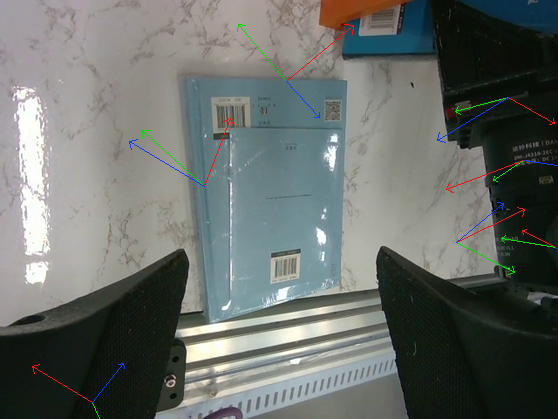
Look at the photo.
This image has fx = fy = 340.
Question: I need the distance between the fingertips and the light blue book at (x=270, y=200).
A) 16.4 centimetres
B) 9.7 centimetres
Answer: A

